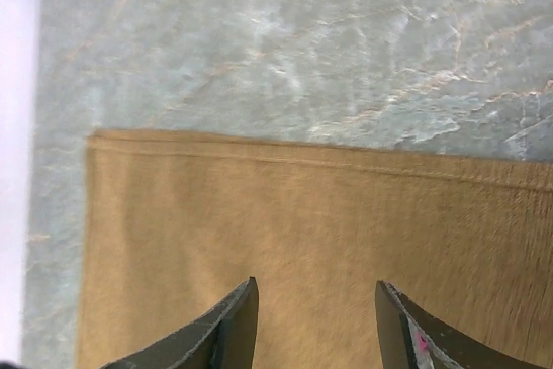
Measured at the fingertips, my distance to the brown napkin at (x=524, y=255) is 80 millimetres.
